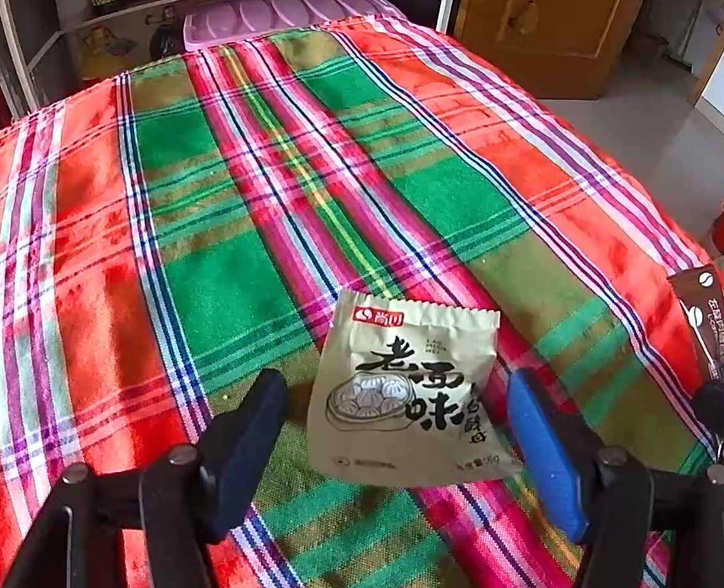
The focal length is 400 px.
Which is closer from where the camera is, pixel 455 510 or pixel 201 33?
pixel 455 510

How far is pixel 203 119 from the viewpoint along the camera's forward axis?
0.197 metres

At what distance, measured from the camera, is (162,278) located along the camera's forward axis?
142 mm

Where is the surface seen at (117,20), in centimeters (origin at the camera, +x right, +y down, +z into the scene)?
(-69.0, -71.9, 73.8)

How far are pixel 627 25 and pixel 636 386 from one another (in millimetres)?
1611

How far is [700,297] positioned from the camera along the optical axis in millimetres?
116

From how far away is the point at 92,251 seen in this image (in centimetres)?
14.3

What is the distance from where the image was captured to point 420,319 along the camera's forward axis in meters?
0.135

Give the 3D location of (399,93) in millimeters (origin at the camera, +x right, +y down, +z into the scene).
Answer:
(21, -122, 221)

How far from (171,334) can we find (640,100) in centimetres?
215.4

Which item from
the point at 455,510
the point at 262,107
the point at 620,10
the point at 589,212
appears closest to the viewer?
the point at 455,510

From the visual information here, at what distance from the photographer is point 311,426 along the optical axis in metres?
0.114

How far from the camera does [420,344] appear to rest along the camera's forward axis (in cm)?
12.8

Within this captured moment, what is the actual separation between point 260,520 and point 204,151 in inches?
6.64

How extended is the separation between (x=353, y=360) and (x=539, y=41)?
4.397 feet

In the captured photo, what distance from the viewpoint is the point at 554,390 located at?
0.126m

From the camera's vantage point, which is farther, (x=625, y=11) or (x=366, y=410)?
(x=625, y=11)

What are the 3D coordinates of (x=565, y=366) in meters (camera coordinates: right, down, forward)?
(0.074, 0.028, 0.131)

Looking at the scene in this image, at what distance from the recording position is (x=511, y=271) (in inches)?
6.05

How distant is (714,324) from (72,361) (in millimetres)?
245

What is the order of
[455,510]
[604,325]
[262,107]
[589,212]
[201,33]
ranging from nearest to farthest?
[455,510]
[604,325]
[589,212]
[262,107]
[201,33]

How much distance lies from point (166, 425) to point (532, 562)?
0.404 feet

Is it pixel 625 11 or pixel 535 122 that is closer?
pixel 535 122
